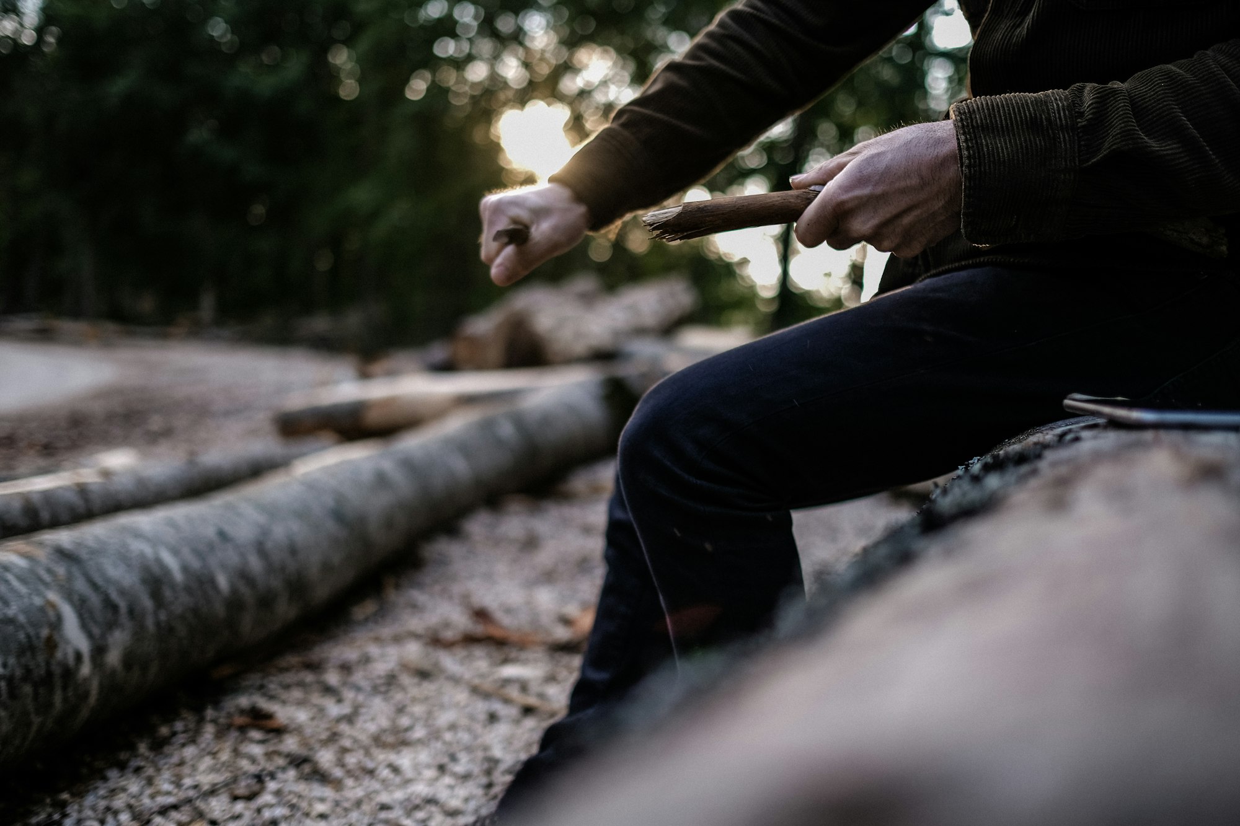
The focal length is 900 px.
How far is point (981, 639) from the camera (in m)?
0.347
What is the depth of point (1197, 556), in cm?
34.6
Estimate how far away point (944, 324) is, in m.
0.596
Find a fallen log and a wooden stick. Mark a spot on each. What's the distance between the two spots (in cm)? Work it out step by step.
Fallen log: at (414, 399), depth ≈ 240.0 cm
Wooden stick: at (728, 214), depth ≈ 61.2 cm
Difference in the image plane ≈ 63.0 cm
Depth difference = 240.0 − 61.2 = 178.8 cm
Straight-line distance = √(difference in the image plane² + depth difference²) = √(63.0² + 178.8²) = 189.6 cm
